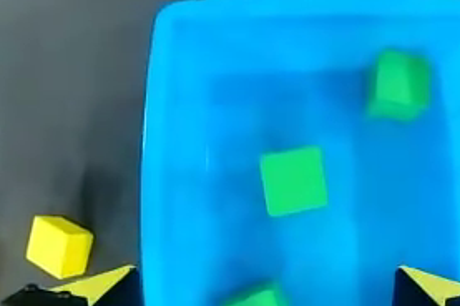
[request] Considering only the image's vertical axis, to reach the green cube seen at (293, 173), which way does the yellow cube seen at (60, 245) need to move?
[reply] Up.
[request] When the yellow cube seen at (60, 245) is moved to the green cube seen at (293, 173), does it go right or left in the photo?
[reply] Right.
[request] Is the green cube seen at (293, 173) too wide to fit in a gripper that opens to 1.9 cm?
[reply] Yep.
